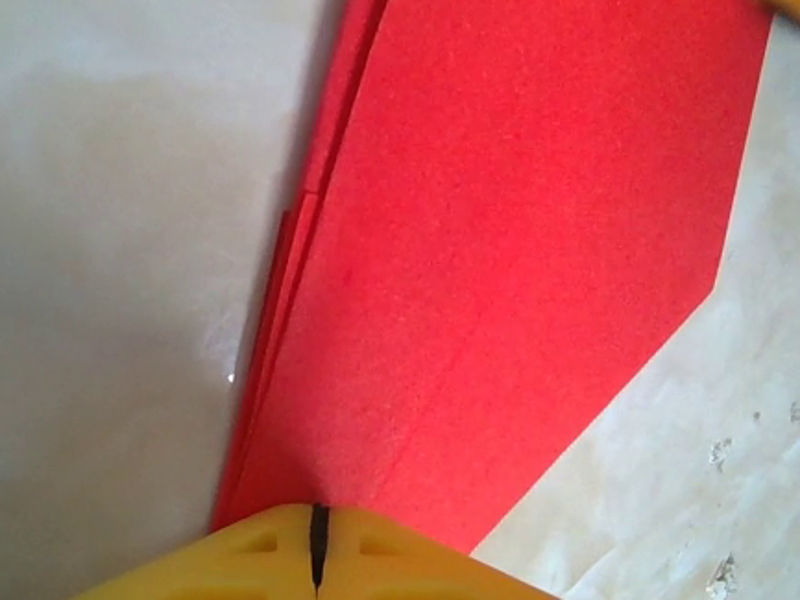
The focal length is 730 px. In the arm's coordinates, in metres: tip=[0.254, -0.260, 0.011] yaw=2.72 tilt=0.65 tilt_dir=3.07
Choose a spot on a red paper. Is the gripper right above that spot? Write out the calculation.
Red paper: pixel (507, 202)
Where the gripper would land: (309, 539)
Gap right in the picture ~ 0.028 m
Gap up in the picture ~ 0.043 m
Picture right, in the arm's axes = (cos(yaw), sin(yaw)) = (cos(2.72), sin(2.72)) = (-0.912, 0.409)
Picture up, in the arm's axes = (-sin(yaw), cos(yaw)) = (-0.409, -0.912)
Move = gap right * picture right + gap up * picture up = 0.028 * (-0.912, 0.409) + 0.043 * (-0.409, -0.912) = (-0.043, -0.028) m
Goal = tip + move = (0.254, -0.260) + (-0.043, -0.028) = (0.211, -0.288) m
Length of the move = sqrt((-0.043)**2 + (-0.028)**2) = 0.051 m
Lined up (within 0.02 m)? 0.051 >= 0.02, so no
